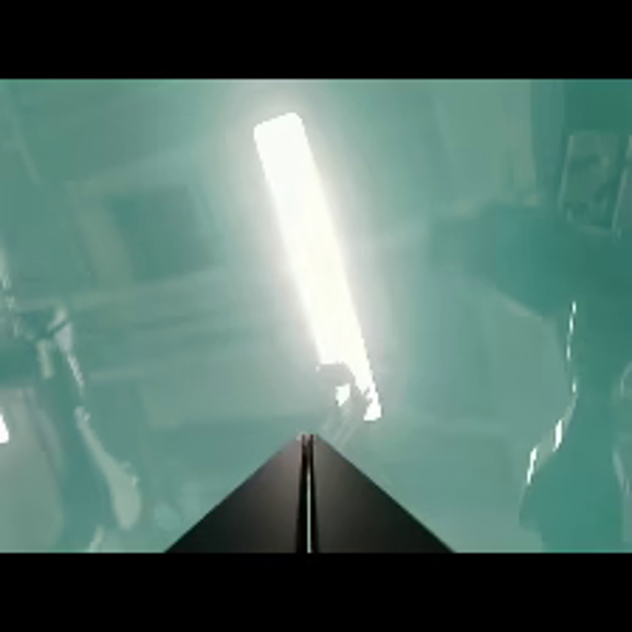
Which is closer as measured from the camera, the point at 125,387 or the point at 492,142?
the point at 492,142

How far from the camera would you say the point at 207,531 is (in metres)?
0.11

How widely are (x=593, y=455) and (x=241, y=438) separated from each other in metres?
0.15

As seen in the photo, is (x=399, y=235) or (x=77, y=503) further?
(x=77, y=503)

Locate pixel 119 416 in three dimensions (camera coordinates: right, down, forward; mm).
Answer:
(-77, 32, 322)

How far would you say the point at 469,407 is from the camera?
0.851ft

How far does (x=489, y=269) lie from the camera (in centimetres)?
23.8

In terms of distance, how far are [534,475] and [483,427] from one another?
0.092 feet

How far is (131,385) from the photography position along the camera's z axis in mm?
312

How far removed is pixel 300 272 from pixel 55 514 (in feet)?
0.68

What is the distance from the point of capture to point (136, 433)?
1.056ft

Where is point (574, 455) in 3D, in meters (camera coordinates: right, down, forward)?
(0.116, 0.041, 0.252)

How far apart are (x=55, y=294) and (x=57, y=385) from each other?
4.8 centimetres

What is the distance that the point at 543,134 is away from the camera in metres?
0.22

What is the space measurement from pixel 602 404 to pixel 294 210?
137mm

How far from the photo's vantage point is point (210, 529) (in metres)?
0.11

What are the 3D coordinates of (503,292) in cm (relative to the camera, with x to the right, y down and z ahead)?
(8.5, -2.2, 23.9)

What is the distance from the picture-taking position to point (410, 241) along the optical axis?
0.797ft

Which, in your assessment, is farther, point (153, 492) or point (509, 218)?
point (153, 492)

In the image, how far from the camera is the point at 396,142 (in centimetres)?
23.3

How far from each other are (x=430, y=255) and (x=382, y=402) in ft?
0.21
